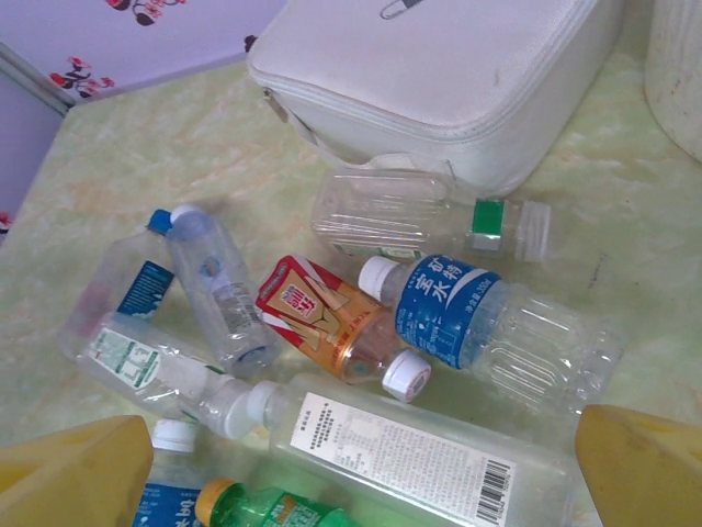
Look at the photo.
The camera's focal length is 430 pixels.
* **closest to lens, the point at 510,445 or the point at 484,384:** the point at 510,445
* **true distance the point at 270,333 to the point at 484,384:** 16 cm
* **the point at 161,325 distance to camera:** 42 cm
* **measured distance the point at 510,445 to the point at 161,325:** 34 cm
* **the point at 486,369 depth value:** 24 cm
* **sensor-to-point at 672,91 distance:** 27 cm
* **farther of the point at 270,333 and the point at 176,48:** the point at 176,48
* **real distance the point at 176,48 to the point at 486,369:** 60 cm
